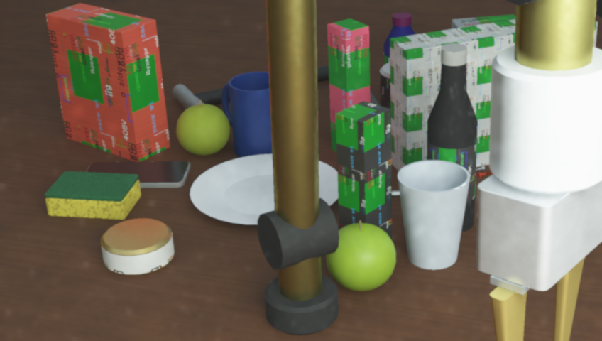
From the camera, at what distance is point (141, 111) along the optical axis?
1.434 meters

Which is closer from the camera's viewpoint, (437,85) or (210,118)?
(437,85)

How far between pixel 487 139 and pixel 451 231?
0.920 feet

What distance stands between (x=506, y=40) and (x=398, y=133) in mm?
189

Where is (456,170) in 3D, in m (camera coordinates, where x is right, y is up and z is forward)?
(0.181, 0.000, 1.161)

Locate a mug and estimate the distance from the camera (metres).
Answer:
(249,113), 1.411 metres

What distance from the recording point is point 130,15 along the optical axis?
1.432m

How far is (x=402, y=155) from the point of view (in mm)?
1366

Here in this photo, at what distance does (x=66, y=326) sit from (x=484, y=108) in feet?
2.051

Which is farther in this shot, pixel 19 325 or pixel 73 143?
pixel 73 143

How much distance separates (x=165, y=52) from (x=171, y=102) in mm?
253

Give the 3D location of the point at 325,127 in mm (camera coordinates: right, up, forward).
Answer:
(38, 66, 1539)

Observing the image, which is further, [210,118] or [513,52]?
[210,118]

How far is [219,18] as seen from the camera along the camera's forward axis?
2063 millimetres

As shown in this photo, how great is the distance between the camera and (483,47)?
1315 millimetres

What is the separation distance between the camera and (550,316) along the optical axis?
106.6 cm

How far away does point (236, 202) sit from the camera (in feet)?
4.337

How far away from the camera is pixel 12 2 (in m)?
2.237
